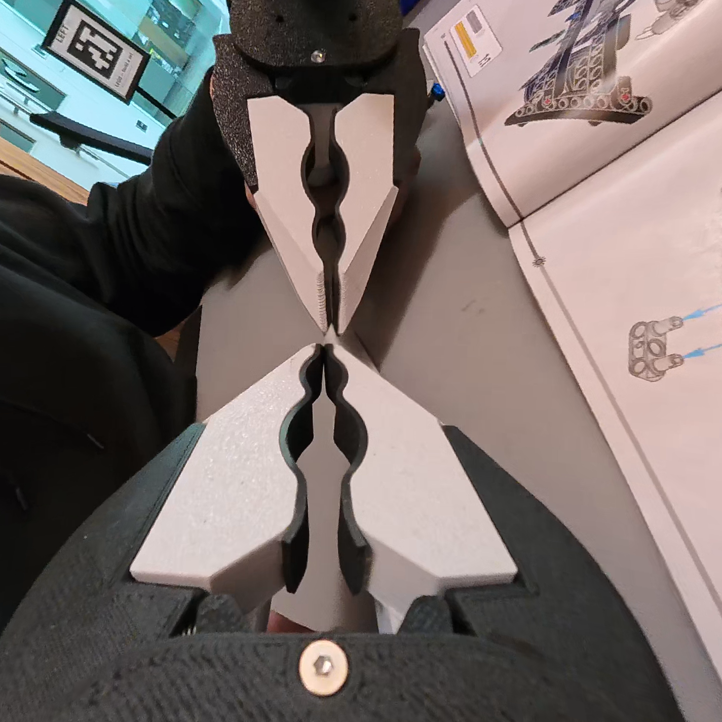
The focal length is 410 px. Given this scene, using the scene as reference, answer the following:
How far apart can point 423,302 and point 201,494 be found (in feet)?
0.47

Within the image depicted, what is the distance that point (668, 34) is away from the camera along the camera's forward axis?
0.14 metres

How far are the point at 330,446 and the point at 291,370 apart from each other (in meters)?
0.09

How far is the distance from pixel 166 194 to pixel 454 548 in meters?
0.33

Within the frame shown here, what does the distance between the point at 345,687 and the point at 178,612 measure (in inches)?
1.03

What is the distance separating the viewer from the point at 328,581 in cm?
16.3

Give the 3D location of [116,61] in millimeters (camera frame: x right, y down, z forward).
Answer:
(-957, -1155, 1569)

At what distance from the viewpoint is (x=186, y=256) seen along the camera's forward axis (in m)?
0.36

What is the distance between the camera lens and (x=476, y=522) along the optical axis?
0.240 ft

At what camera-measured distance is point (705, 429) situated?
108 millimetres

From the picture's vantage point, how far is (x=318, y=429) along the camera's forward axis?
0.20 m

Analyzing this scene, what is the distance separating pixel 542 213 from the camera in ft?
0.54

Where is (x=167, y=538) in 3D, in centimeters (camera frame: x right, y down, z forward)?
(-3.3, 3.0, 6.5)

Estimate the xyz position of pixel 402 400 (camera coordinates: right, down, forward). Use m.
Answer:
(0.010, 0.010, 0.104)

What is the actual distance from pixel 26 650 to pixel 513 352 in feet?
0.49

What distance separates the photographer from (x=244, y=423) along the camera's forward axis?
0.300 ft

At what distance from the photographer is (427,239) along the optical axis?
0.21 metres

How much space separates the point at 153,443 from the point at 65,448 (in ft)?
0.18
